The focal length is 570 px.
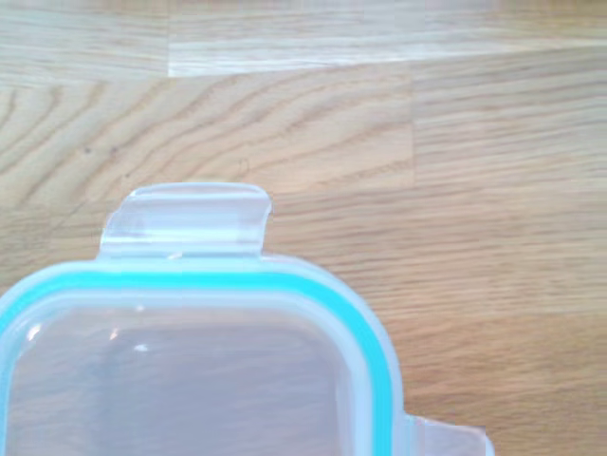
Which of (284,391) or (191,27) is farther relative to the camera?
(191,27)

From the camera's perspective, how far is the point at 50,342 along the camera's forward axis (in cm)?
22.9

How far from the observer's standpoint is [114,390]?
224mm

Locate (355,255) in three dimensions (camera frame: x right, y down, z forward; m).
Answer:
(0.017, 0.009, 0.224)

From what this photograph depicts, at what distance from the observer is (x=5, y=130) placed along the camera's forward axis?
24.6cm

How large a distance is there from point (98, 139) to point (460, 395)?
179 mm

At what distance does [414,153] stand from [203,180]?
0.086 m

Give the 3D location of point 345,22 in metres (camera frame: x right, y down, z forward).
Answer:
(0.014, -0.086, 0.235)

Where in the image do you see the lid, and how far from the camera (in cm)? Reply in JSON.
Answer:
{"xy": [190, 361], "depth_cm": 22.2}

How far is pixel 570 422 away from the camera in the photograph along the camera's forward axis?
0.688ft

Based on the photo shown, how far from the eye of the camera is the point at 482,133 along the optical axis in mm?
224

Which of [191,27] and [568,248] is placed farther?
[191,27]

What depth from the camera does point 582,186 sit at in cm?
21.9

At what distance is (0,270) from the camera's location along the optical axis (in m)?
0.238

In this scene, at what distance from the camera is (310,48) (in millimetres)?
235

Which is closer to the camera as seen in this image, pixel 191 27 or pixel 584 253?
pixel 584 253

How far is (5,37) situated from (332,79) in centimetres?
14.6

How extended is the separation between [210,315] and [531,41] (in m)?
0.167
